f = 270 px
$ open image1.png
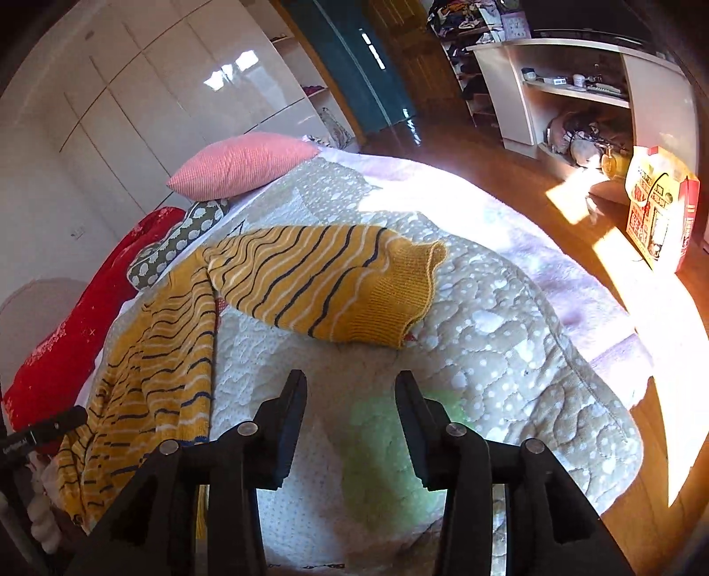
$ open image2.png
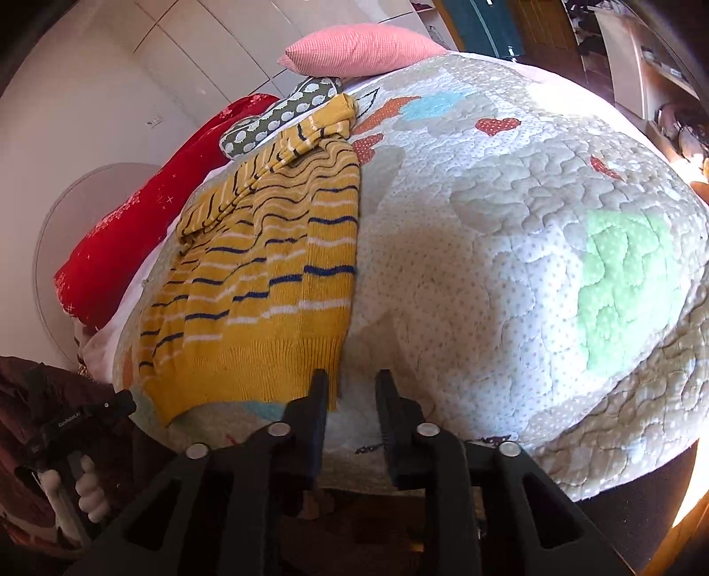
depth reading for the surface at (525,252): 4.5 in
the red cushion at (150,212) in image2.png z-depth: 27.2 in
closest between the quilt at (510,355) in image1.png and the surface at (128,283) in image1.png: the quilt at (510,355) in image1.png
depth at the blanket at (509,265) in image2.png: 4.6 in
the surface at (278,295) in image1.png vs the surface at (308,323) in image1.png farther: the surface at (278,295) in image1.png
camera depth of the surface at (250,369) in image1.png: 8.3 in
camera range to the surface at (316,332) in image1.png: 7.6 in
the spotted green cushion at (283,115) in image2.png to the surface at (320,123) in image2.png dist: 19.2 in
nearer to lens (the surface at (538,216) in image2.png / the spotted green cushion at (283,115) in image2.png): the surface at (538,216) in image2.png
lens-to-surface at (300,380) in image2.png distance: 6.1 in
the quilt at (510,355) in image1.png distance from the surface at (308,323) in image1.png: 5.6 in
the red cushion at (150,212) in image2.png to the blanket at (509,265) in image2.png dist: 38.7 in
